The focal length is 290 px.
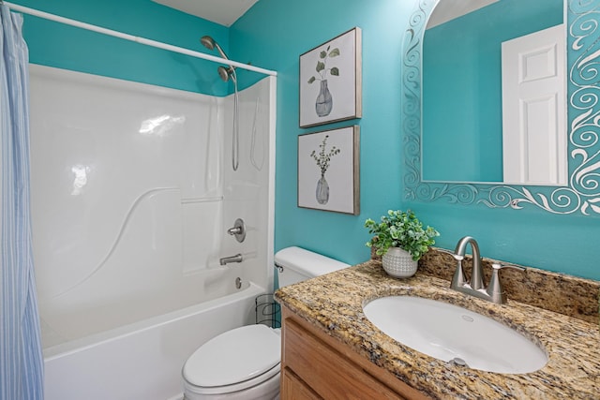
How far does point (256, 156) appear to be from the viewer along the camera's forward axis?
2.00 m

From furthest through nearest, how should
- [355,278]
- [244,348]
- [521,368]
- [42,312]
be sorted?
[42,312], [244,348], [355,278], [521,368]

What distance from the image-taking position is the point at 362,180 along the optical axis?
1.31 metres

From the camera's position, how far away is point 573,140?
755 millimetres

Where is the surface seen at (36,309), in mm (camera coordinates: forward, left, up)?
(1166, 1055, -439)

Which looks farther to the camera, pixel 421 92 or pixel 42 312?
pixel 42 312

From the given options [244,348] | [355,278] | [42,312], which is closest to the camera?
[355,278]

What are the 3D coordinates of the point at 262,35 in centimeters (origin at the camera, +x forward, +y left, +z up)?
(201, 26, 114)

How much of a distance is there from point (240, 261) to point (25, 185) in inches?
49.1

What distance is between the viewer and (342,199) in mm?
1385

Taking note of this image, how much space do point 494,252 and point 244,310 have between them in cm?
137

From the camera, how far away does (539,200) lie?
813 millimetres

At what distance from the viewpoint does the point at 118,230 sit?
197cm

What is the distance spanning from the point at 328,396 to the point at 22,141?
1.43 m

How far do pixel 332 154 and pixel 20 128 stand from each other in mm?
1281

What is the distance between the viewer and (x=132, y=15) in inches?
79.2

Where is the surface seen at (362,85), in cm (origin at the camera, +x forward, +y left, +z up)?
(130, -28, 51)

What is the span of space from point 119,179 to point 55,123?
1.51ft

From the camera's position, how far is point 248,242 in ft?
6.81

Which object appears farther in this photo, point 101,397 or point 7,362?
point 101,397

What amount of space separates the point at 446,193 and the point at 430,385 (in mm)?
685

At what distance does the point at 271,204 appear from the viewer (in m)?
1.91

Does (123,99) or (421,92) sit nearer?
(421,92)
